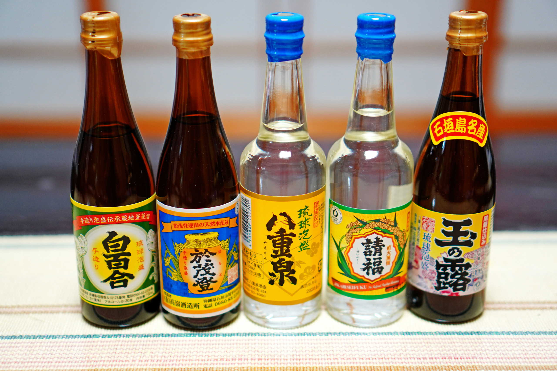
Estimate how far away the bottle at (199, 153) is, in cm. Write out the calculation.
Endpoints: (193, 13), (201, 329)
Real span ≈ 16.8 cm
Span in pixels = √((201 − 193)² + (329 − 13)²) = 316 px
Focal length ≈ 800 px
Depth = focal length × real span / span in pixels = 800 × 16.8 / 316 = 42.5 cm
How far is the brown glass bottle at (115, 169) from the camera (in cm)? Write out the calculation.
Endpoints: (103, 11), (119, 328)
Real span ≈ 16.9 cm
Span in pixels = √((119 − 103)² + (328 − 11)²) = 317 px
Depth = focal length × real span / span in pixels = 800 × 16.9 / 317 = 42.6 cm
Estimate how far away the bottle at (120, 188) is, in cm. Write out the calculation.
Endpoints: (105, 11), (118, 327)
Real span ≈ 16.9 cm
Span in pixels = √((118 − 105)² + (327 − 11)²) = 316 px
Depth = focal length × real span / span in pixels = 800 × 16.9 / 316 = 42.8 cm
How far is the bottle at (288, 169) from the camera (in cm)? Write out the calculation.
Endpoints: (282, 11), (282, 328)
Real span ≈ 16.9 cm
Span in pixels = 328 − 11 = 317 px
Depth = focal length × real span / span in pixels = 800 × 16.9 / 317 = 42.6 cm
